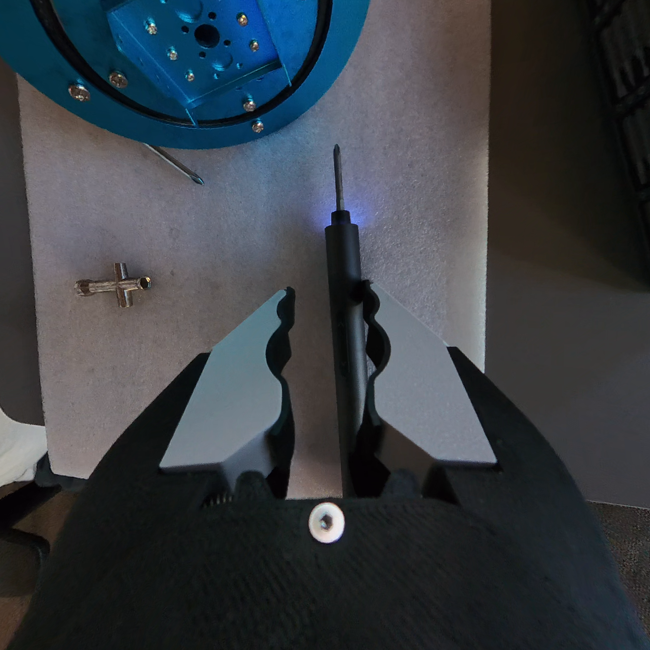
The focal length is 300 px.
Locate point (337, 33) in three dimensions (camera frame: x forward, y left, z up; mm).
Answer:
(108, -5, 110)

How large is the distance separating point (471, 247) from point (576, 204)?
0.048 m

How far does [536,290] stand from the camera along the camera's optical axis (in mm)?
138

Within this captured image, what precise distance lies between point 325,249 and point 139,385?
0.144 m

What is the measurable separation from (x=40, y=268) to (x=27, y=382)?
82 mm

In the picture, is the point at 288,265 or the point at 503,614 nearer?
the point at 503,614

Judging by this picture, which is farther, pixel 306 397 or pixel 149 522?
pixel 306 397

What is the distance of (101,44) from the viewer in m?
0.089

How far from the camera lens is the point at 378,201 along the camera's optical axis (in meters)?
0.147

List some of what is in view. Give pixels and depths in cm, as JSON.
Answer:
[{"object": "black screwdriver", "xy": [343, 305], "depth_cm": 14.2}]

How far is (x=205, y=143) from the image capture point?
14.3 centimetres

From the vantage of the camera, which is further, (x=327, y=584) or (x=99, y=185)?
(x=99, y=185)

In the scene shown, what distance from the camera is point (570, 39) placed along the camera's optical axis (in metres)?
0.124

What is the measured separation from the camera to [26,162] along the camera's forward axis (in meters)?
0.195

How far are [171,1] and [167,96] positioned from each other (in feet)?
0.100

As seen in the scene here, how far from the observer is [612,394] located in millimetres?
134

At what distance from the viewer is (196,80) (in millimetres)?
108

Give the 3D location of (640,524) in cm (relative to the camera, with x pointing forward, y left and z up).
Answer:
(74.6, -79.2, -49.7)
